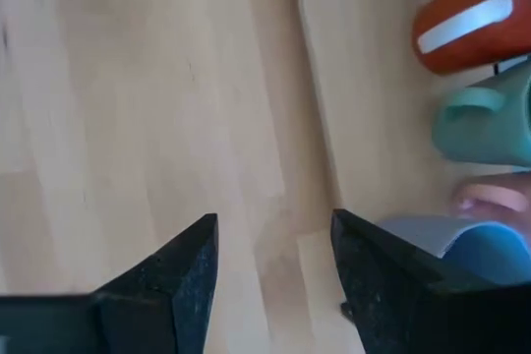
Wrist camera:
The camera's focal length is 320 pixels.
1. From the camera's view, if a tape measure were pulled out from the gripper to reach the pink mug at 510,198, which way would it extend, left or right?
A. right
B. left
A.
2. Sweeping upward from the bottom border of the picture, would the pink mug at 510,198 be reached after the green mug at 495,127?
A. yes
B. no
B.
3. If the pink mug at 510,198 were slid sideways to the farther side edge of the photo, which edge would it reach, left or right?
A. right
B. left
B.
